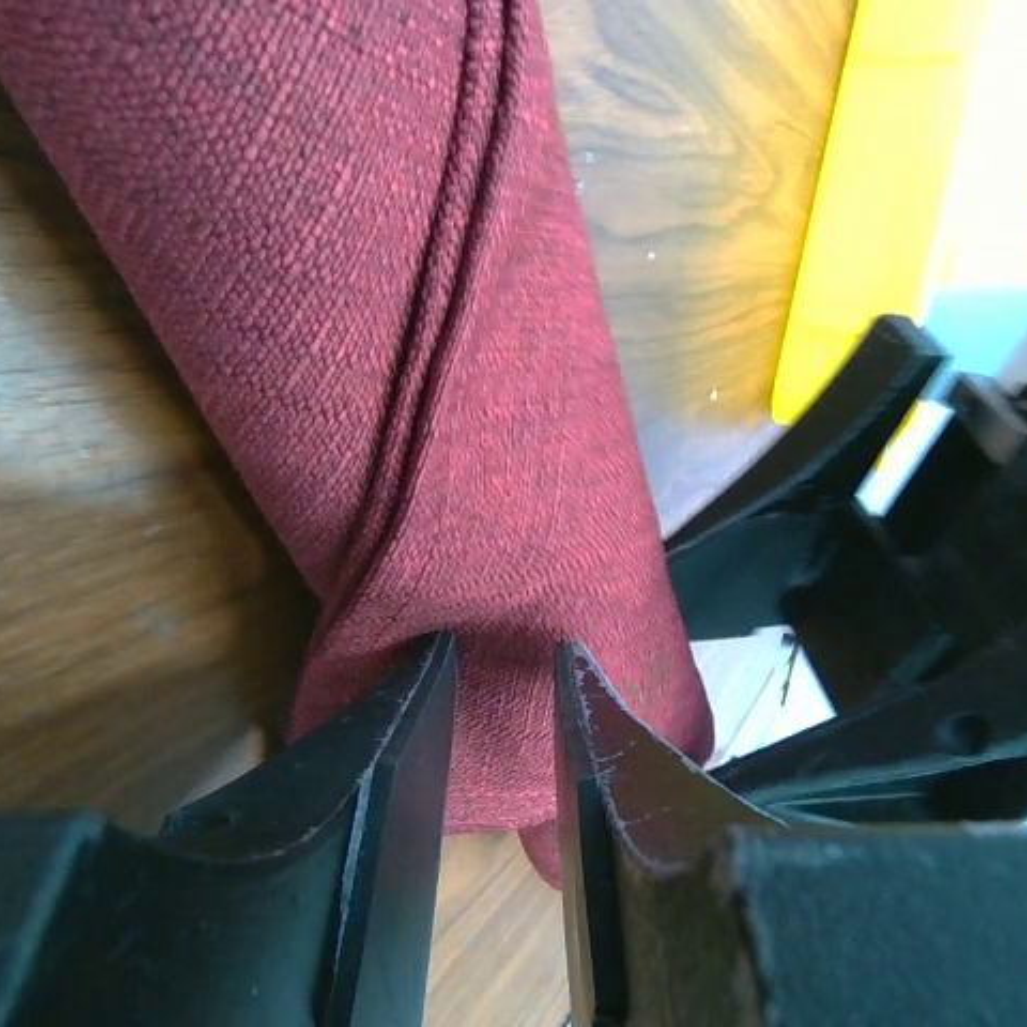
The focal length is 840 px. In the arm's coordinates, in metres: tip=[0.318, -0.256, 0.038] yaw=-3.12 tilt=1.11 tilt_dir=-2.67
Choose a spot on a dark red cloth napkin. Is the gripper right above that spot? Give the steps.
Dark red cloth napkin: pixel (324, 191)
Spot straight below the gripper: (502, 658)
Error right in the picture ≈ -0.034 m
Error up in the picture ≈ 0.080 m
Picture right, in the arm's axes = (cos(yaw), sin(yaw)) = (cos(-3.12), sin(-3.12)) = (-1.000, -0.022)
Picture up, in the arm's axes = (-sin(yaw), cos(yaw)) = (0.022, -1.000)
Move = error right * picture right + error up * picture up = -0.034 * (-1.000, -0.022) + 0.080 * (0.022, -1.000) = (0.036, -0.079) m
Goal = tip + move = (0.318, -0.256) + (0.036, -0.079) = (0.354, -0.335) m
Distance to move = sqrt(0.036^2 + (-0.079)^2) = 0.087 m
Lined up (within 0.02 m)? 0.087 >= 0.02, so no
